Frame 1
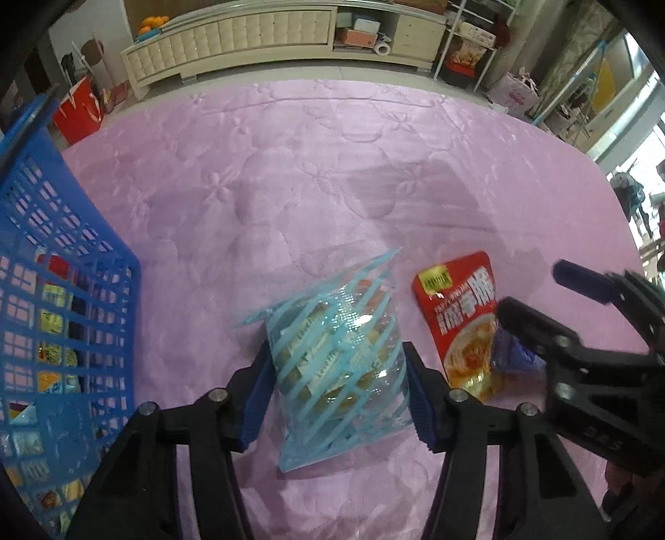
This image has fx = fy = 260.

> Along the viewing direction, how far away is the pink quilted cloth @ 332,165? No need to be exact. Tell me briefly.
About 169mm.
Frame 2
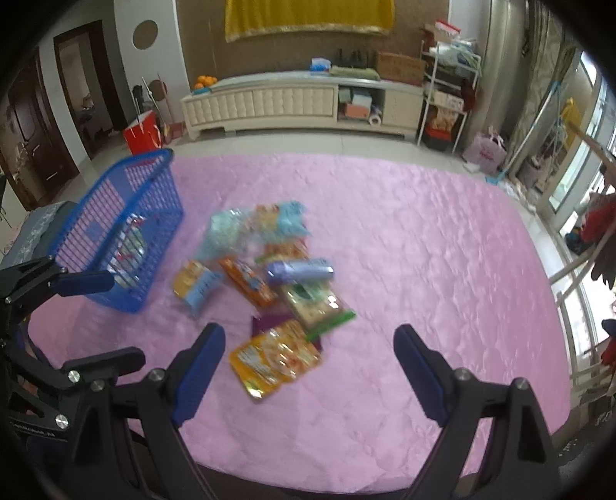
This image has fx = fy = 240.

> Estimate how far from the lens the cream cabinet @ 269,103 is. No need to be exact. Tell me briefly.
Somewhere near 1303mm.
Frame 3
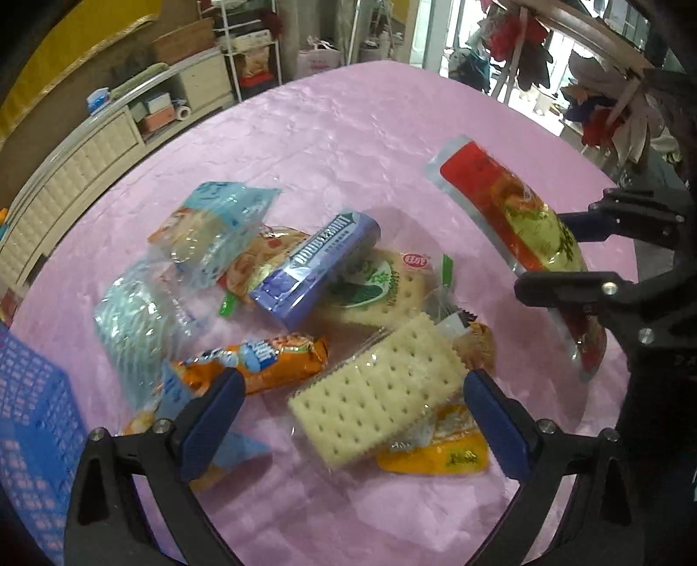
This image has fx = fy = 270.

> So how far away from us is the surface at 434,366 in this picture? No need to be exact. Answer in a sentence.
That's 103mm.
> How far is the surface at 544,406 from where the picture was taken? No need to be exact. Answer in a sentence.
That's 121mm.
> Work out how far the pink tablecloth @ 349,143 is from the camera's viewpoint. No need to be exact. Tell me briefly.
227mm.
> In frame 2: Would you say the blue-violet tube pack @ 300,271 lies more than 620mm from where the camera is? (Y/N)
N
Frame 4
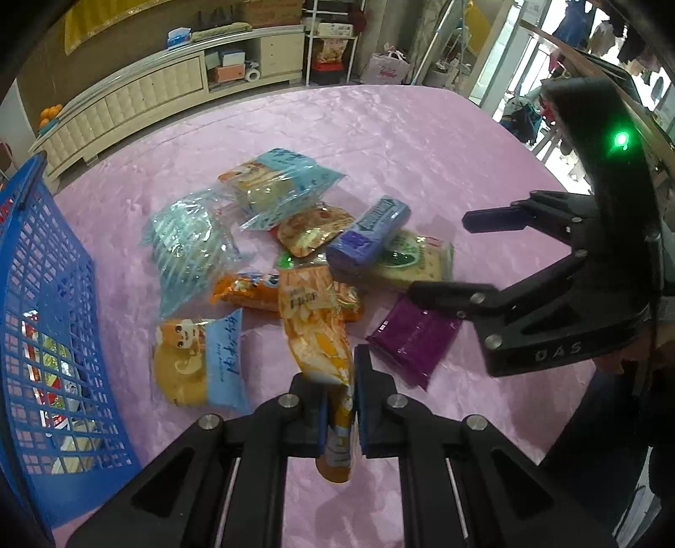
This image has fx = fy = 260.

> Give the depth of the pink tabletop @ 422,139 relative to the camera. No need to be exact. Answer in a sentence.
Its depth is about 302mm.
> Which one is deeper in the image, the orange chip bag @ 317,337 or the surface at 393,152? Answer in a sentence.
My answer is the surface at 393,152.
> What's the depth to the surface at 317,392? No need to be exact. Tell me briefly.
Maybe 82mm.
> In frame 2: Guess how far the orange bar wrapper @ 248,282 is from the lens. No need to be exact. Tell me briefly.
Estimated at 280mm.
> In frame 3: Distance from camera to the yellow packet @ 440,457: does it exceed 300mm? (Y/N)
N
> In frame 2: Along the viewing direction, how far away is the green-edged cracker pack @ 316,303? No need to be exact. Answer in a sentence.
It's roughly 268mm from the lens.
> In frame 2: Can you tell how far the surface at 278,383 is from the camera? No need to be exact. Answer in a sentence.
That's 226mm.
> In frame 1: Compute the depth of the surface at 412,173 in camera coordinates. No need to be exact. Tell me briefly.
Roughly 175mm from the viewpoint.
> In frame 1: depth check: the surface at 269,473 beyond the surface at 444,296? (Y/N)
N
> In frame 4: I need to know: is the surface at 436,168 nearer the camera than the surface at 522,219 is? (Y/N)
N
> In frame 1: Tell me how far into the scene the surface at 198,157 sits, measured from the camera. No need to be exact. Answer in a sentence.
The surface at 198,157 sits about 164mm away.
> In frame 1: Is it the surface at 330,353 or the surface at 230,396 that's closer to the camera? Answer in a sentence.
The surface at 230,396 is closest.
